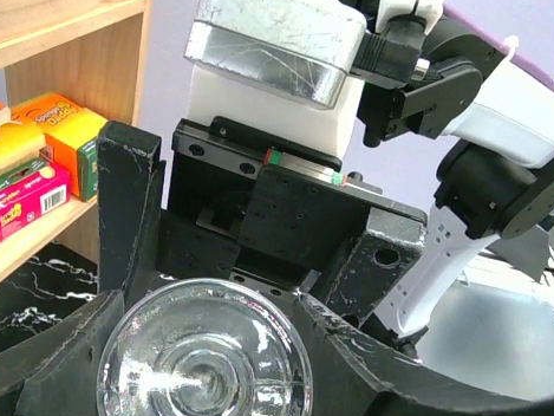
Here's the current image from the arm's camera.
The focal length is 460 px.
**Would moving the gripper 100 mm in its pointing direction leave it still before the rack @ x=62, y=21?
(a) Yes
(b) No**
(a) Yes

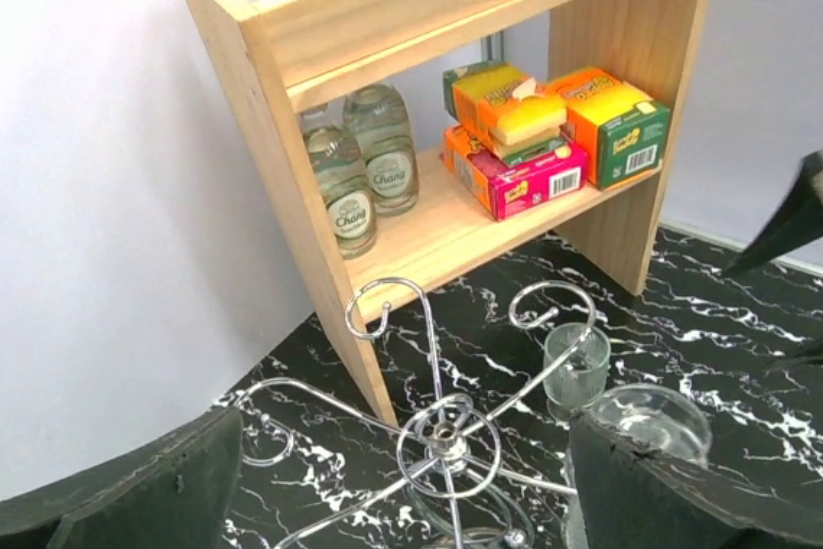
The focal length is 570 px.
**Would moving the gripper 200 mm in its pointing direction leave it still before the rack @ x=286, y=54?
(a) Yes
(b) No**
(a) Yes

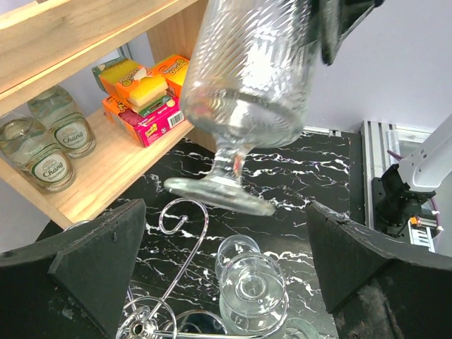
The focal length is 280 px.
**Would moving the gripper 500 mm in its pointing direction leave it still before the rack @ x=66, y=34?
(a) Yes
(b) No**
(b) No

